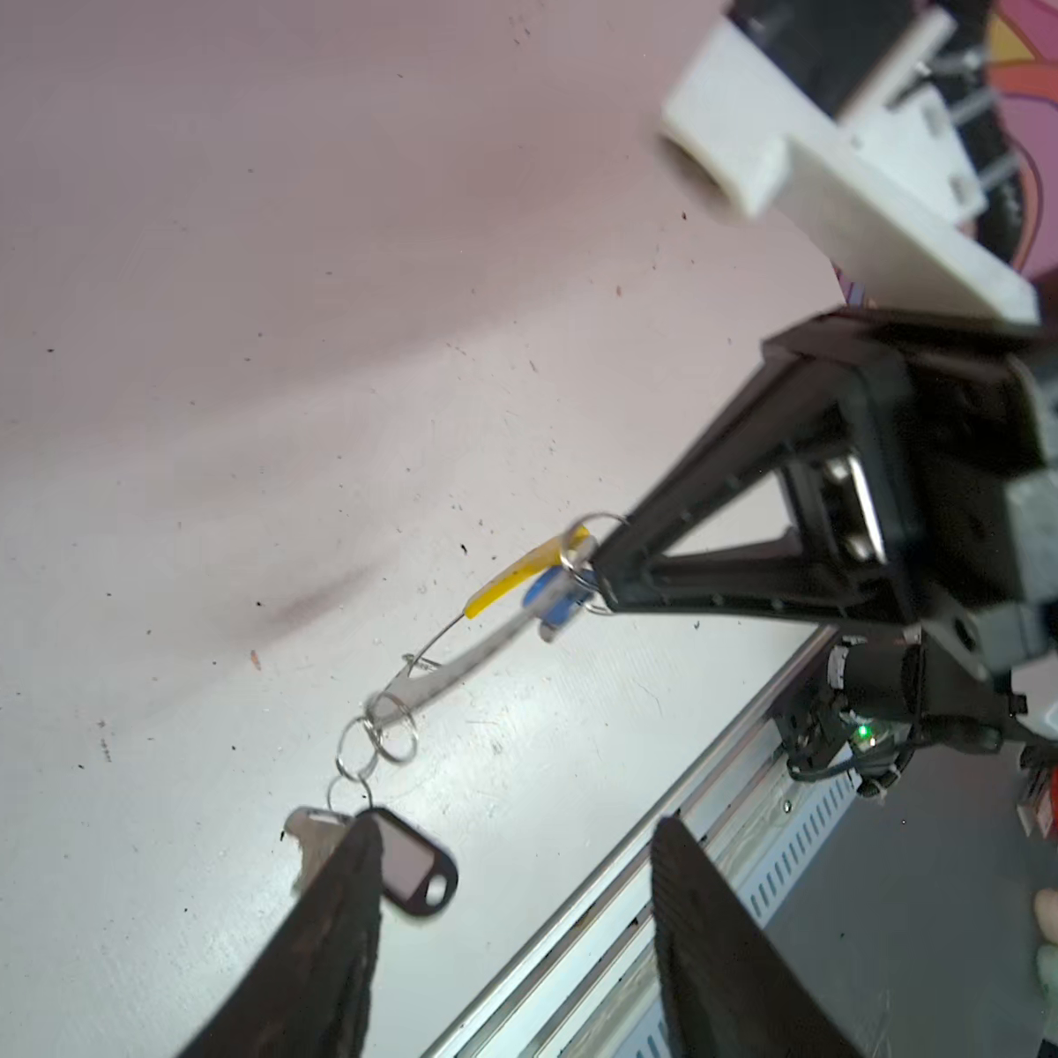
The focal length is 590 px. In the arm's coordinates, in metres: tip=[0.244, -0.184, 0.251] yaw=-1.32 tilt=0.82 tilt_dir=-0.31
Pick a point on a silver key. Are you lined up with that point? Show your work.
Silver key: pixel (312, 836)
Where the gripper would land if lowered straight down: (268, 718)
Error right in the image ≈ 0.022 m
Error up in the image ≈ -0.052 m
Image right, in the arm's axes = (cos(yaw), sin(yaw)) = (cos(-1.32), sin(-1.32)) = (0.248, -0.969)
Image up, in the arm's axes = (-sin(yaw), cos(yaw)) = (0.969, 0.248)
Move = error right * image right + error up * image up = 0.022 * (0.248, -0.969) + (-0.052) * (0.969, 0.248) = (-0.045, -0.034) m
Goal = tip + move = (0.244, -0.184) + (-0.045, -0.034) = (0.199, -0.218) m
Length of the move = sqrt((-0.045)^2 + (-0.034)^2) = 0.056 m
Lined up (within 0.02 m)? 0.056 >= 0.02, so no
